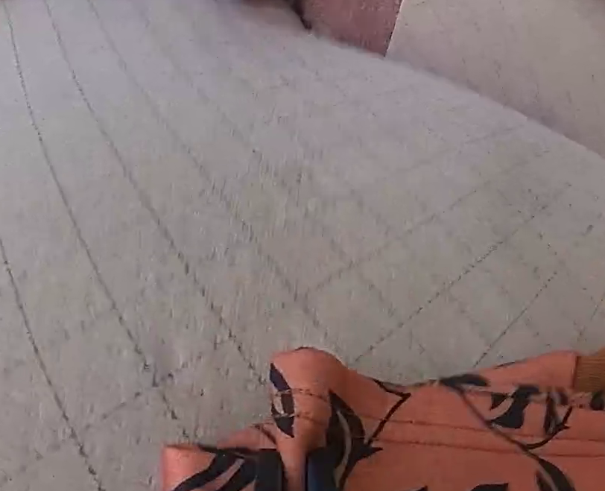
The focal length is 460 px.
The front-to-back separation from point <83, 183> back to point <98, 13> is 12 cm.
Between point <483, 185> and point <460, 109>, the distance is 11 cm.
Of point <556, 45> and point <483, 185>, the more remote from the camera is point <556, 45>.
